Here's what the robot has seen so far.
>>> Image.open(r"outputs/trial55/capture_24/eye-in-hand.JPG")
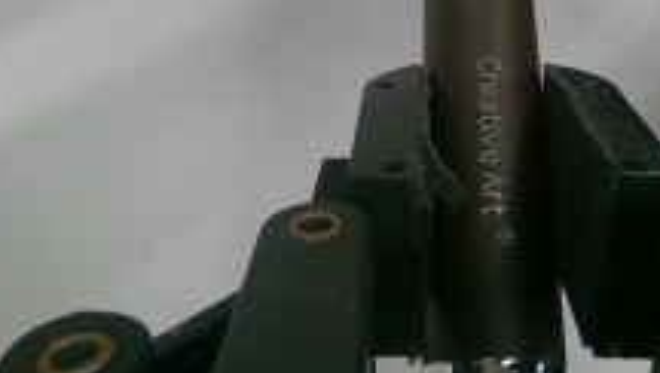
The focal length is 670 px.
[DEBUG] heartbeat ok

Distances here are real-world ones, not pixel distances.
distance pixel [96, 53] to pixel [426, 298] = 11.2 cm
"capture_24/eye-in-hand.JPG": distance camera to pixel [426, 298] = 8.6 cm
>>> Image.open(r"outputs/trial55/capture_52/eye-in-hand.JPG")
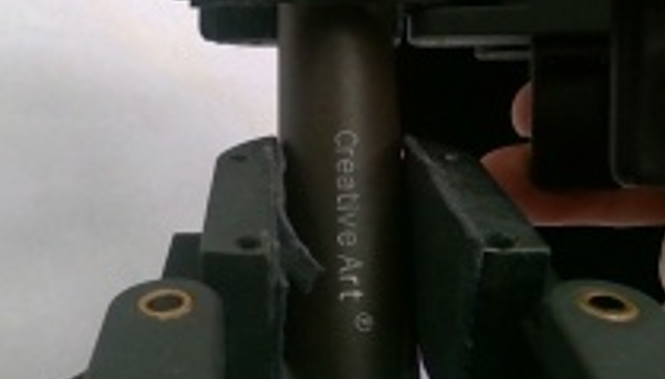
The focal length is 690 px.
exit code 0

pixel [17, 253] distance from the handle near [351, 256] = 10.3 cm
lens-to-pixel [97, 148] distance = 20.6 cm
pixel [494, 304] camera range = 7.7 cm
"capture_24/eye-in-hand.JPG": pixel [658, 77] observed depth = 25.3 cm
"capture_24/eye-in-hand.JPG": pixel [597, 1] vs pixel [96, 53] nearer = Pixel [96, 53]
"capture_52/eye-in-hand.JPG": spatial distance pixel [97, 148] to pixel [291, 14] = 12.3 cm
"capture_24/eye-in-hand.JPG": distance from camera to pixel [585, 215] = 7.8 cm
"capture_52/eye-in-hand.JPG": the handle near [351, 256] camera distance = 9.2 cm
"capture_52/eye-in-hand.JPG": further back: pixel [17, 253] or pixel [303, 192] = Pixel [17, 253]
